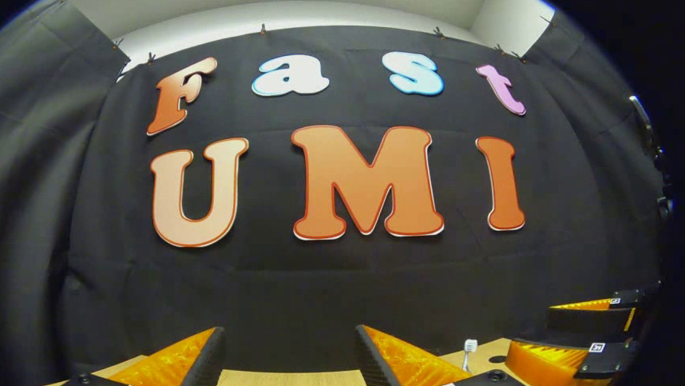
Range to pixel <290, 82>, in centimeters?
Around 60.4 cm.
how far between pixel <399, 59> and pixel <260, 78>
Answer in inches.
Somewhere around 16.7 in.
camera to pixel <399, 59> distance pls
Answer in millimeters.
689 mm or so.
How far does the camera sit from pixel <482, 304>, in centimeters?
About 45.8 cm from the camera.
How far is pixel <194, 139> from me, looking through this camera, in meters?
Depth: 0.519 m.
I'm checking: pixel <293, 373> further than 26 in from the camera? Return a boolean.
false
